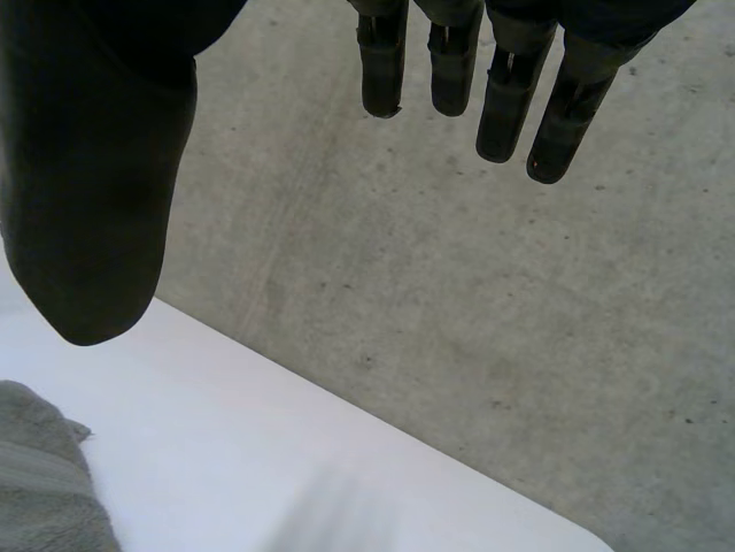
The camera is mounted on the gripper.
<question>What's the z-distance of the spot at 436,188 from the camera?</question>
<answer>I'd estimate 65.8 cm.</answer>
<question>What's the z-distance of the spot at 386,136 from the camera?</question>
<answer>I'd estimate 66.7 cm.</answer>
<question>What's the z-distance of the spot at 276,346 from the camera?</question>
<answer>I'd estimate 74.5 cm.</answer>
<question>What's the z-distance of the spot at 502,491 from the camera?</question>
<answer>I'd estimate 66.2 cm.</answer>
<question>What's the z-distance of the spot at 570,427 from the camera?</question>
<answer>I'd estimate 64.9 cm.</answer>
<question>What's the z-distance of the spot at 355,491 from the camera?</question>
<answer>I'd estimate 54.3 cm.</answer>
